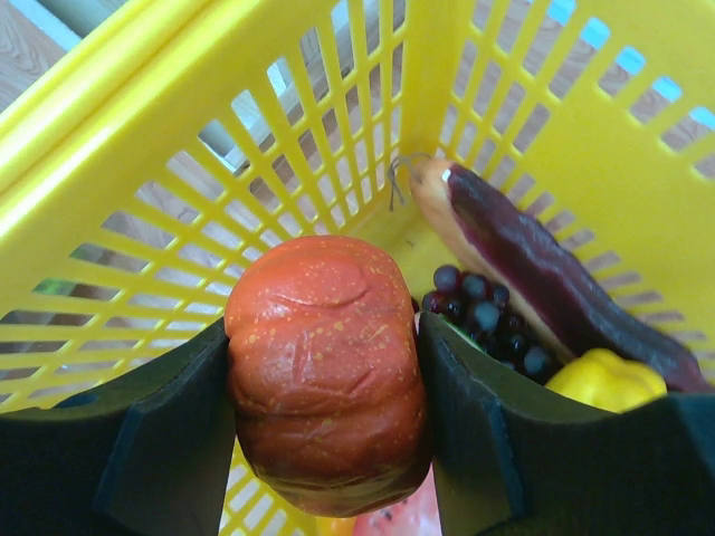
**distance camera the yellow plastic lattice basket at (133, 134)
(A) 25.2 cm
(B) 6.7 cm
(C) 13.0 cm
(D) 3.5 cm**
(C) 13.0 cm

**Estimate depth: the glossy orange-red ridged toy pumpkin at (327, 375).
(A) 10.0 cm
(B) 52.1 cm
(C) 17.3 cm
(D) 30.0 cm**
(A) 10.0 cm

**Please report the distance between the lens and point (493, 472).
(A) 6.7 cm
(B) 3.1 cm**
(A) 6.7 cm

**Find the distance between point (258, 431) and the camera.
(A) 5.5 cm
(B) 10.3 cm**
(B) 10.3 cm

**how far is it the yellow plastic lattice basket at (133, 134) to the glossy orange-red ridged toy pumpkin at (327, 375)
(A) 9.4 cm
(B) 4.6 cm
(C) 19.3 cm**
(A) 9.4 cm

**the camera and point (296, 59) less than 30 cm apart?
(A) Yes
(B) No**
(A) Yes

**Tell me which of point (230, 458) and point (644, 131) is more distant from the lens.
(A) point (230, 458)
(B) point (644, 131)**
(B) point (644, 131)

